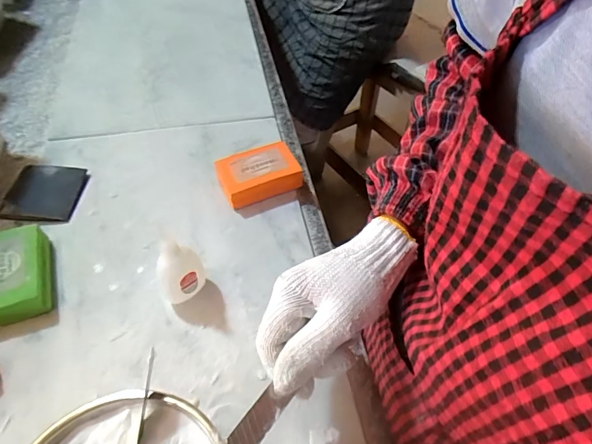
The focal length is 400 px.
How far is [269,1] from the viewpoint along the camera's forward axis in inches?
44.98

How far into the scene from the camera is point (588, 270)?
14.8cm

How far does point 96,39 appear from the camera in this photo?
756mm

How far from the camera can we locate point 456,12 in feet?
0.949

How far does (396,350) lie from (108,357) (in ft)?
0.865

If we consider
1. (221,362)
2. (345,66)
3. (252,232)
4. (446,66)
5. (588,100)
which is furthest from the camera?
(345,66)

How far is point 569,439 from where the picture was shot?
5.72 inches

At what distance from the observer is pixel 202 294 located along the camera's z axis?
16.44 inches

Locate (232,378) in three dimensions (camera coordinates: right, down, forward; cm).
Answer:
(-5.6, 14.1, 36.1)

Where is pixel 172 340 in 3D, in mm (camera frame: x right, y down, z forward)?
(-115, 113, 387)

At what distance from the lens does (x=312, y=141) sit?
118.9 cm

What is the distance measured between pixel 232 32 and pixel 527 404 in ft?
2.526

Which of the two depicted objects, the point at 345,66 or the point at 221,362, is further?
the point at 345,66

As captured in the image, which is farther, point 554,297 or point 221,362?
point 221,362

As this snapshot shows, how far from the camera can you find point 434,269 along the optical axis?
0.227 metres

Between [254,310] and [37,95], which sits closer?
[254,310]

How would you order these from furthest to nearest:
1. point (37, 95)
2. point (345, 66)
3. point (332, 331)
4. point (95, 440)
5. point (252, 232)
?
point (345, 66) → point (37, 95) → point (252, 232) → point (95, 440) → point (332, 331)

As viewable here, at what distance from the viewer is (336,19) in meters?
0.969

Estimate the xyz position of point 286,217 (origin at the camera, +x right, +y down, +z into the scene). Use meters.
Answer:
(-0.010, -0.004, 0.478)

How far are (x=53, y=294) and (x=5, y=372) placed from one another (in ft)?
0.253

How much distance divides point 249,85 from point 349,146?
122.7 cm

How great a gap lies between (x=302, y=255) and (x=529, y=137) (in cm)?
29.6

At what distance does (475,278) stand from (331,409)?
0.648 ft
